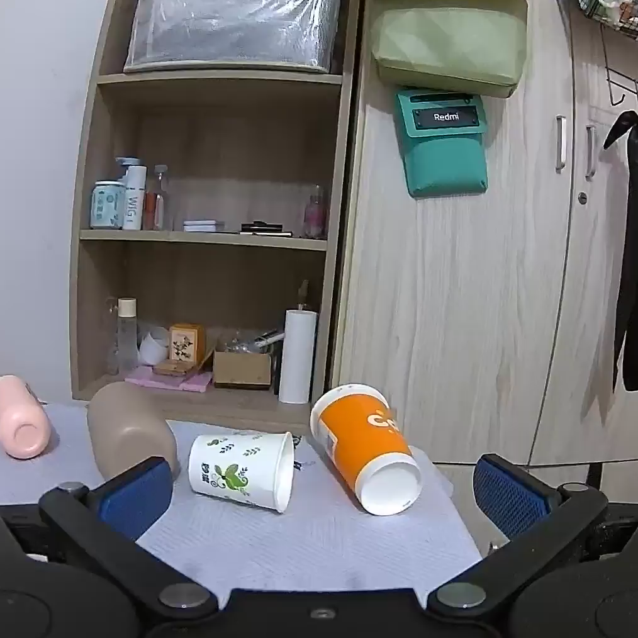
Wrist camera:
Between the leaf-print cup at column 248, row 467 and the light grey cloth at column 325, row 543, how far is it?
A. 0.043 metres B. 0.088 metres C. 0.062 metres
B
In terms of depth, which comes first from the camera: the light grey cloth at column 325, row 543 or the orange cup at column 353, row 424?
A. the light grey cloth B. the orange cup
A
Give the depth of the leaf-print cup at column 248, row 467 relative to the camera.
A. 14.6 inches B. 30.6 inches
A
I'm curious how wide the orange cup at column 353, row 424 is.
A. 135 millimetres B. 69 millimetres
B
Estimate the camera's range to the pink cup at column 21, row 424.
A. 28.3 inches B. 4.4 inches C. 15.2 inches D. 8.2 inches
C
